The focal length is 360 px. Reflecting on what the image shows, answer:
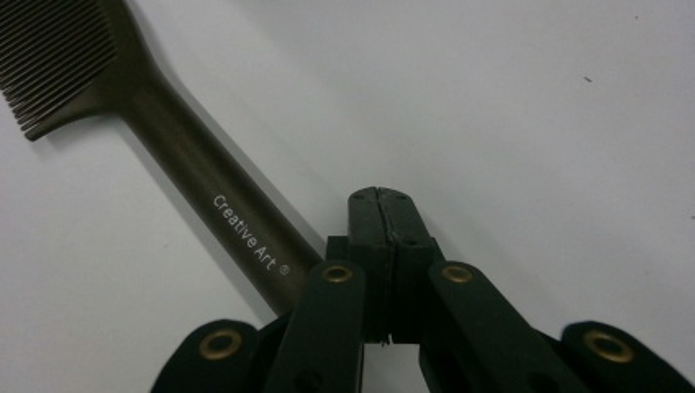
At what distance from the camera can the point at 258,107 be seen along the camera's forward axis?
12.7cm

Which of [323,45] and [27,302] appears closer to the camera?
[27,302]

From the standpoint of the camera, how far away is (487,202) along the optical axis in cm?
12.1

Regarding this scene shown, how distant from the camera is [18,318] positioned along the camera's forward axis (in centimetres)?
10.1

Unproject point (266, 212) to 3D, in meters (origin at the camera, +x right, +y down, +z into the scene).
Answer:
(-0.021, 0.004, 0.092)

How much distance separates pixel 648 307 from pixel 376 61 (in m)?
0.125

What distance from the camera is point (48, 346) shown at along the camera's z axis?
0.327ft

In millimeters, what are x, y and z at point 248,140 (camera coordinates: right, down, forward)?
(-34, -19, 123)

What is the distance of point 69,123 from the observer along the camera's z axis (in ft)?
0.396

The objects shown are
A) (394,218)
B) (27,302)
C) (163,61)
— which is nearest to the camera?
(394,218)

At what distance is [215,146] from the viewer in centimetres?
10.8

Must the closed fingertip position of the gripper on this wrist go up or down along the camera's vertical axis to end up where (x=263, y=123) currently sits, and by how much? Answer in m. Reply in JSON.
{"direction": "up", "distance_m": 0.032}

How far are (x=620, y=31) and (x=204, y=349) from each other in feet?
0.620

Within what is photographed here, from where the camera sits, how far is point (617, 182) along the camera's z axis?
4.99 inches

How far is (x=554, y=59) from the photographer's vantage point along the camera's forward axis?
14.1 centimetres

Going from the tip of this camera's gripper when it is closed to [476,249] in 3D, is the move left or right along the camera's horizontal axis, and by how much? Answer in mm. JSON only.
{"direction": "right", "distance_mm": 33}

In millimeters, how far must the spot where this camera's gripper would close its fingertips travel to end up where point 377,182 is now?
14

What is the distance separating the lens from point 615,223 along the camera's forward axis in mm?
122

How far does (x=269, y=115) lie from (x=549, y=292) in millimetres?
111

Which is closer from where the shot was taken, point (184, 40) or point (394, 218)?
point (394, 218)

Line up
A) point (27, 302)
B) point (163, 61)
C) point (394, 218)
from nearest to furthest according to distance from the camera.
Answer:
1. point (394, 218)
2. point (27, 302)
3. point (163, 61)

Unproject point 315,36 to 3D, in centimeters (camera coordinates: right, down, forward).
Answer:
(-1.2, -6.2, 13.8)

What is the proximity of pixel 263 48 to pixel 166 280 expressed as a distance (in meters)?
0.089

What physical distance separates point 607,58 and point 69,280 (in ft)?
0.684

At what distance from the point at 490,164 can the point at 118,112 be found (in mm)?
123

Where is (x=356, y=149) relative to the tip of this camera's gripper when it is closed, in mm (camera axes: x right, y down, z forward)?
(-6, -23, 12)

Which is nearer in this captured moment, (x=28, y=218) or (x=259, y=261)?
(x=259, y=261)
